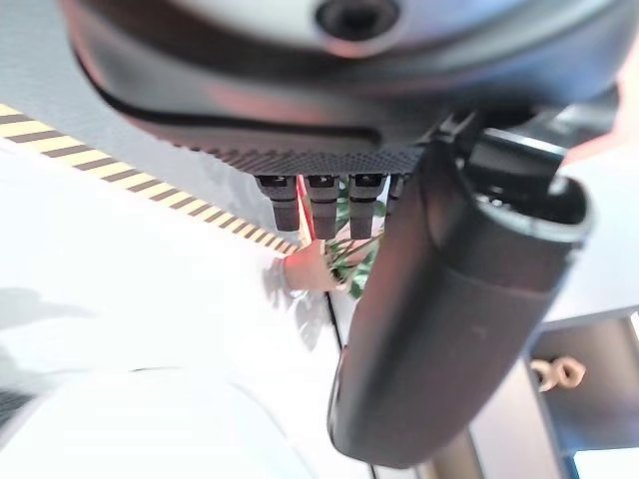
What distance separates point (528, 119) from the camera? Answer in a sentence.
Point (528, 119) has a depth from the camera of 5.1 centimeters.

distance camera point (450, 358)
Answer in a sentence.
Relative to the camera, point (450, 358) sits at a depth of 6.1 centimeters.

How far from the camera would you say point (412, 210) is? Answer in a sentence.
The distance from the camera to point (412, 210) comes out to 6.0 centimeters.

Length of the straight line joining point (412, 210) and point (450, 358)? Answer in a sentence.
The real-world distance between point (412, 210) and point (450, 358) is approximately 3.1 centimeters.

